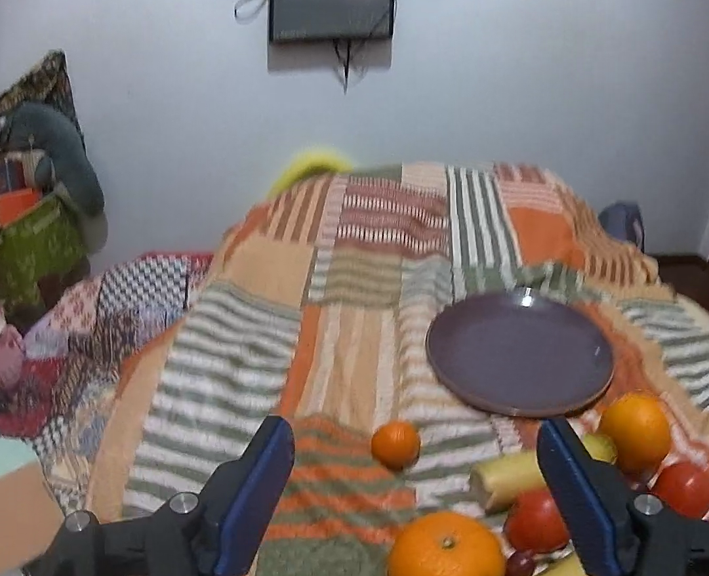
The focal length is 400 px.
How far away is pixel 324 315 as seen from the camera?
0.48 metres

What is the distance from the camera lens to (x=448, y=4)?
112.1cm

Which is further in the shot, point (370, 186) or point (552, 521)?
point (370, 186)

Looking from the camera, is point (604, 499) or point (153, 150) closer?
point (604, 499)

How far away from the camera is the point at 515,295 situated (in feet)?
1.47

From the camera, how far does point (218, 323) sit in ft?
1.33

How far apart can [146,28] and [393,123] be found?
992 millimetres

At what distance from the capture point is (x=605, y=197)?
1.53 metres

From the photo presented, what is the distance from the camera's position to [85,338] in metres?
0.74

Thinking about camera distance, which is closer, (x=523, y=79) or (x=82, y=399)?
(x=82, y=399)

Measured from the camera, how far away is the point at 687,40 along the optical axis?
43.84 inches

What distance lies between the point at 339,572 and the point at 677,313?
0.52 meters

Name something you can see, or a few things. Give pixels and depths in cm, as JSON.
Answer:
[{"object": "patchwork blanket", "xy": [245, 353], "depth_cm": 38.7}, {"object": "purple plate", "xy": [521, 363], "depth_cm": 36.8}]

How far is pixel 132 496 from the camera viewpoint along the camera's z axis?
244 mm

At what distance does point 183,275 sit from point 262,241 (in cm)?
37.1

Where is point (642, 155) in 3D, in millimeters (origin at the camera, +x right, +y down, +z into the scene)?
(1278, -645, 1423)

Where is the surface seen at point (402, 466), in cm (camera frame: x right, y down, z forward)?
(3.2, 13.0, 27.2)

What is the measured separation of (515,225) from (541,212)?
79mm
